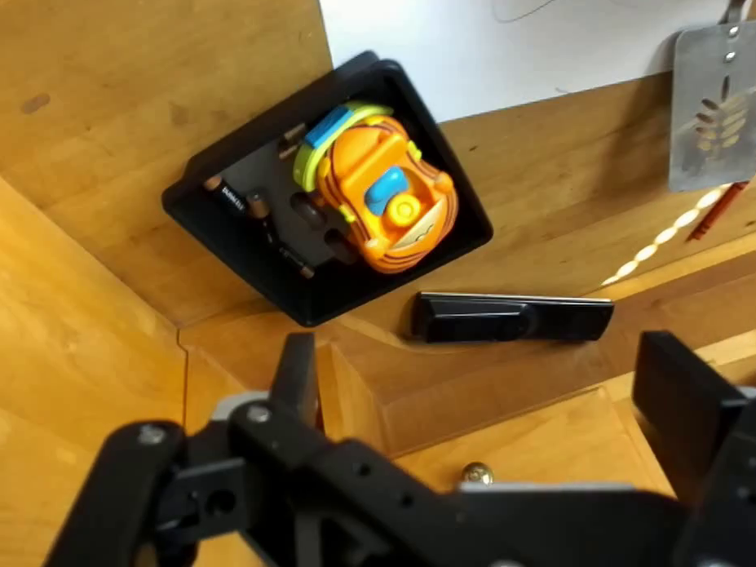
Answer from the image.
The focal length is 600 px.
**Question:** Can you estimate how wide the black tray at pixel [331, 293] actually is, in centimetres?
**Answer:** Around 17.1 centimetres across.

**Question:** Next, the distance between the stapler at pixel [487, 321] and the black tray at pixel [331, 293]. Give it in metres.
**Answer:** roughly 0.160 metres

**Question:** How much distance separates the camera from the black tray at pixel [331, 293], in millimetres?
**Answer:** 484 millimetres, roughly.

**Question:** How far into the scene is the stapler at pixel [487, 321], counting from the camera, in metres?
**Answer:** Roughly 0.555 metres from the viewpoint.

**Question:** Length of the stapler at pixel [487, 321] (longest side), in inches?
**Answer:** Approximately 7.7 inches.

